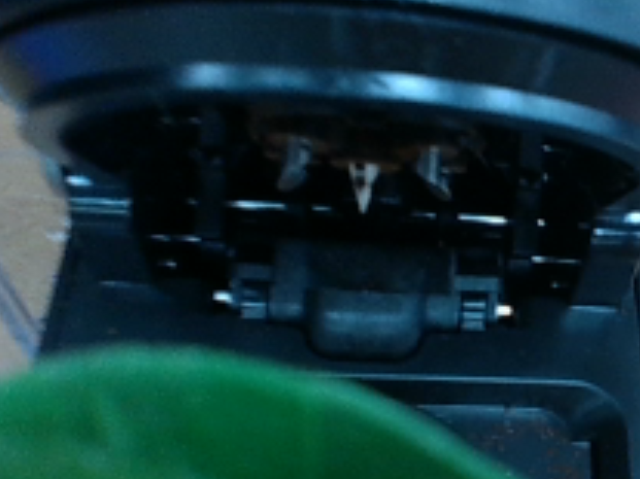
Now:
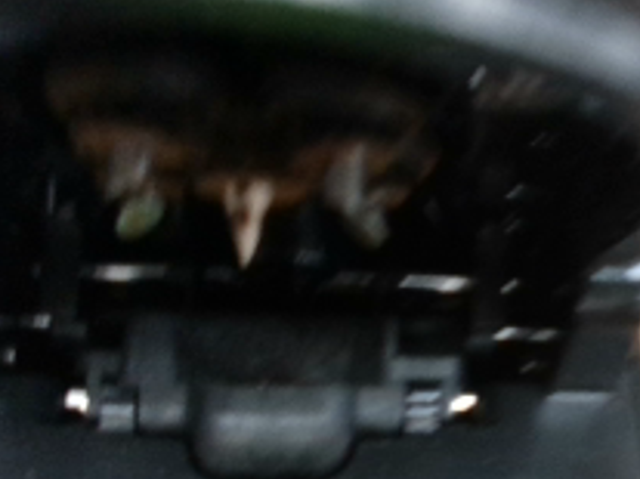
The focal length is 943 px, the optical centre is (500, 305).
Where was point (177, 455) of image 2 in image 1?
[298, 339]
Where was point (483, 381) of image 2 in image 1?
[521, 294]
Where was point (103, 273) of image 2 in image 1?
[237, 205]
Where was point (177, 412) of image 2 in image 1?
[297, 308]
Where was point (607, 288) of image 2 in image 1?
[613, 229]
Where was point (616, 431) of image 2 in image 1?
[621, 333]
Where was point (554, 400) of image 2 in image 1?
[573, 310]
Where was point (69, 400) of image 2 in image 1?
[216, 297]
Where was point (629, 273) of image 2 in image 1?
[628, 219]
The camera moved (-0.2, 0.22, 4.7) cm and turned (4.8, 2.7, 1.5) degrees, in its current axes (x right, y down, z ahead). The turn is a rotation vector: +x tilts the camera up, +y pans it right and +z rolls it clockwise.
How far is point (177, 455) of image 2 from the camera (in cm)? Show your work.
Same point in image 1: (298, 339)
Lens distortion: small
With the camera's turn undone = (298, 339) rotated by (-4.8, -2.7, -1.5) degrees = (251, 425)
Disparity in x = 251 - 177 = 74 px
Pixels from centre = 251 - 500 = -249 px
Depth = (focal length * move right - pixels from centre * move ahead) / disparity = (943 * (-0.2) - (-249) * 4.7) / 74 = (-188.6 - (-1170.3)) / 74 = 981.7 / 74 = 13.3 cm
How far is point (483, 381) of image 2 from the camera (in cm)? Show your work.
Same point in image 1: (521, 294)
Lens distortion: small
With the camera's turn undone = (521, 294) rotated by (-4.8, -2.7, -1.5) degrees = (477, 373)
Disparity in y = 373 - 381 = -8 px, too small to triangulate
Estimated depth: about 15.1 cm
